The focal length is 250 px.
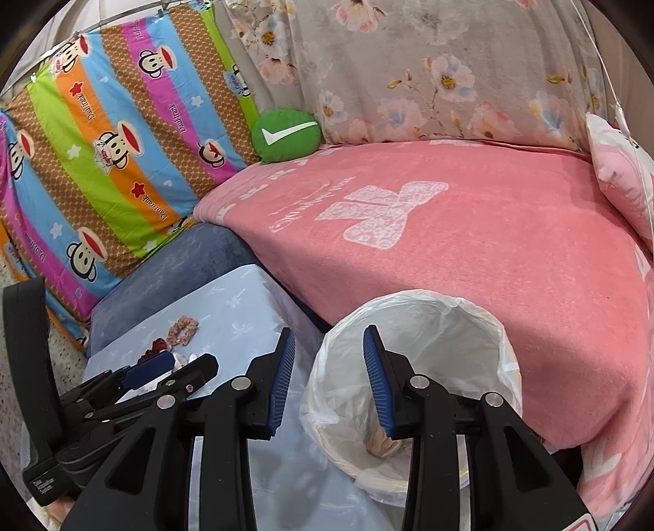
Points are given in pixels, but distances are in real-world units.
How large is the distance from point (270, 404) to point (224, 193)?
43.60 inches

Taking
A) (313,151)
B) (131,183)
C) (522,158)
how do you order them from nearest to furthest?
(522,158)
(131,183)
(313,151)

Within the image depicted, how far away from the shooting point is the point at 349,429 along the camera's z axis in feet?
0.960

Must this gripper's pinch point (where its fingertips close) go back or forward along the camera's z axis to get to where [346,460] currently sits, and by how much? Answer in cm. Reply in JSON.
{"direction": "forward", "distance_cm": 7.4}

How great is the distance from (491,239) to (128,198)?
3.919 feet

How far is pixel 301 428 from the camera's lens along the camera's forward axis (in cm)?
25.4

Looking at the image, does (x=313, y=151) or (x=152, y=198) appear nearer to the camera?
(x=152, y=198)

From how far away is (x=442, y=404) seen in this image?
0.069 meters

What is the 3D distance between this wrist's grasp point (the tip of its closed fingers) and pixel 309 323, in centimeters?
46.8

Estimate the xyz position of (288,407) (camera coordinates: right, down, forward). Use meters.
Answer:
(-0.049, 0.164, 0.280)

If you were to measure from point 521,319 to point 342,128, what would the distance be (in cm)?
108.7

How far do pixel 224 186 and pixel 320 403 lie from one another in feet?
3.540

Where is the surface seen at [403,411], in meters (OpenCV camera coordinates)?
(0.025, 0.045, 0.073)

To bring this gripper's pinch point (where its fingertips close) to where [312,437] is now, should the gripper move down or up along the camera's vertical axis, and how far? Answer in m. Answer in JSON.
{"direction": "down", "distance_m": 0.137}

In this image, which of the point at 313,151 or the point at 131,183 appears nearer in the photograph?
the point at 131,183

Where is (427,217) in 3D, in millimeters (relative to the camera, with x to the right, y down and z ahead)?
(182, -106, 434)

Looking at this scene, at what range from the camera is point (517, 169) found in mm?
463

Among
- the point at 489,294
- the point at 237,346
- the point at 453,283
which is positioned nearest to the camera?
the point at 489,294

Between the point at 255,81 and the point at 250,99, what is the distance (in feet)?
0.345

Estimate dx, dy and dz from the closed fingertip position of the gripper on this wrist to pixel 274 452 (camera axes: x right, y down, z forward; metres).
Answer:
(-0.063, 0.169, 0.106)

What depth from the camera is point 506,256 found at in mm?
303

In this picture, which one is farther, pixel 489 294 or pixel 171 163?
pixel 171 163

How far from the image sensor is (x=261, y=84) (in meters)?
0.993

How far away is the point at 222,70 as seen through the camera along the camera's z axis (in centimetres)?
85.4

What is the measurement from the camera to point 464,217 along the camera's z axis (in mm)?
400

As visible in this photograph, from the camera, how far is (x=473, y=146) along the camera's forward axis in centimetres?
64.4

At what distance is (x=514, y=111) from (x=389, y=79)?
45.5 centimetres
